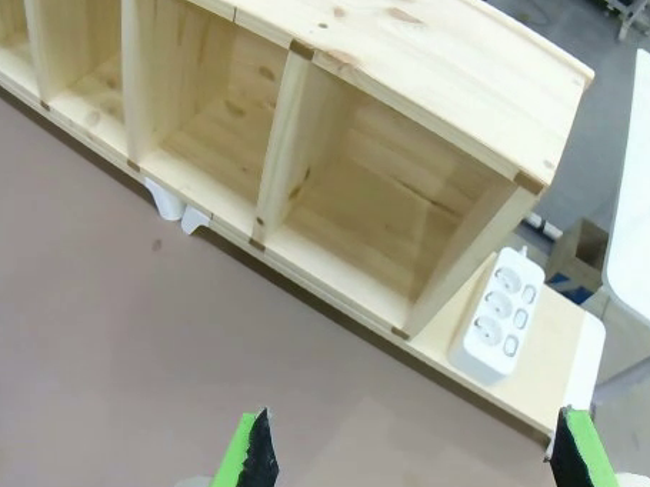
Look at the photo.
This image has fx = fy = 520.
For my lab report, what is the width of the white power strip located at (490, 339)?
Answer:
7.6 centimeters
